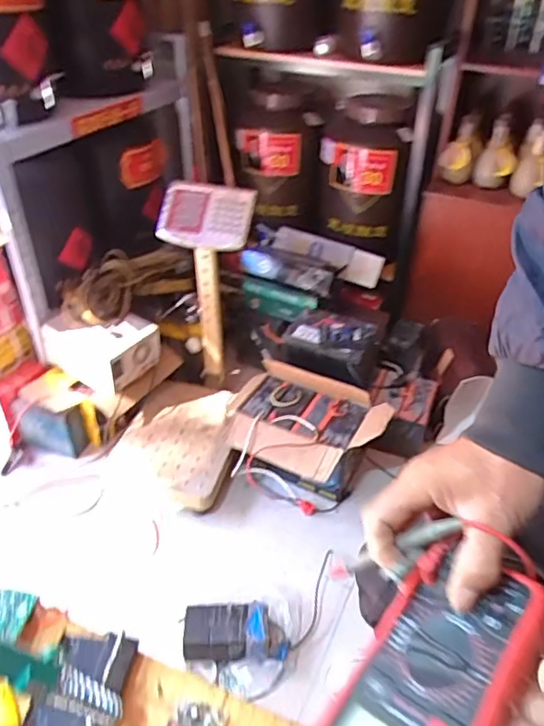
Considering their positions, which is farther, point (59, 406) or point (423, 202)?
point (423, 202)

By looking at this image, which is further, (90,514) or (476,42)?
(476,42)

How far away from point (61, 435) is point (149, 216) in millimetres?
757

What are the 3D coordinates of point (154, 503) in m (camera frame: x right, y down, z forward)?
(-0.302, 0.361, 1.453)

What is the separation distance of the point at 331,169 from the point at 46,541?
4.460 feet

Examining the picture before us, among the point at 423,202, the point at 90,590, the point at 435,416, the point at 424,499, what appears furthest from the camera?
the point at 423,202

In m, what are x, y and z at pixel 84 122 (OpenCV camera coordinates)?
(-0.468, -0.598, 1.404)

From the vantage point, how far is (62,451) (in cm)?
158.3

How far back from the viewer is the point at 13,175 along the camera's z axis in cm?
129.9

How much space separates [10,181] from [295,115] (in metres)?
0.962

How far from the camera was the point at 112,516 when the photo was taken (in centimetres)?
147.9

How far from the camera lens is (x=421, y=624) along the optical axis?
379 millimetres

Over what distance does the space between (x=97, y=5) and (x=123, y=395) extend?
3.250 ft

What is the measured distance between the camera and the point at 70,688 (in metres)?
0.543

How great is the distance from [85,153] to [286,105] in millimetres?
674

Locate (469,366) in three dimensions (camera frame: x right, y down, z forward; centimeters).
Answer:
(57.2, 0.9, 163.6)

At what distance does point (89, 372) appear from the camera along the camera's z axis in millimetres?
1545

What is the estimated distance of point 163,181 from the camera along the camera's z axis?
5.875 feet

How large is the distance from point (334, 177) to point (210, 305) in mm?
584

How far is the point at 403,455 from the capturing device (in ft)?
5.326

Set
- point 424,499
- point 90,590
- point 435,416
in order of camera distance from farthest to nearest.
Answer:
point 435,416
point 90,590
point 424,499

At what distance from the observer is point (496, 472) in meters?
0.377

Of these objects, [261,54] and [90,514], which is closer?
[90,514]
